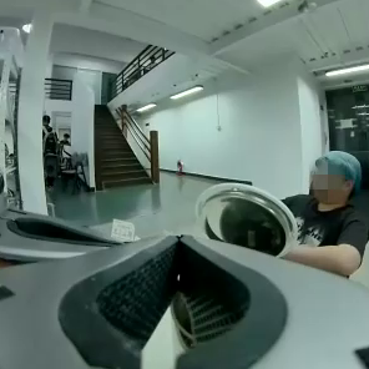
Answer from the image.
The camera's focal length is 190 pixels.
Between the lid at <246, 220> and the surface at <156, 34>, the more distant from the lens is the surface at <156, 34>.
Comparing the surface at <206, 112> and the surface at <329, 223>, the more distant object is the surface at <206, 112>.
The distance between the lens and the surface at <330, 38> is 2.01 metres.
The actual distance between the surface at <330, 38> and the lid at <246, 220> is close to 3.76 metres.
